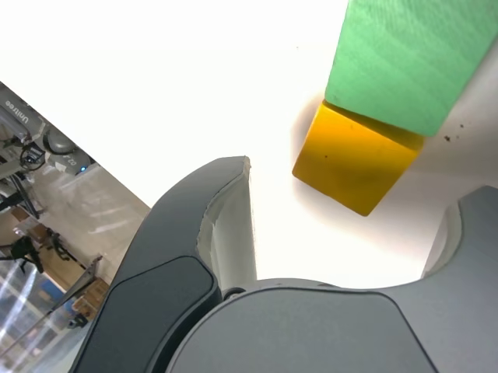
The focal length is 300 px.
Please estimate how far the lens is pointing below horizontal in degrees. 38
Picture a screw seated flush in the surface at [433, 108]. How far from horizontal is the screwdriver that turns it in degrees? 89
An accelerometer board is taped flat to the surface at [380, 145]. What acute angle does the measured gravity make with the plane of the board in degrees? 90
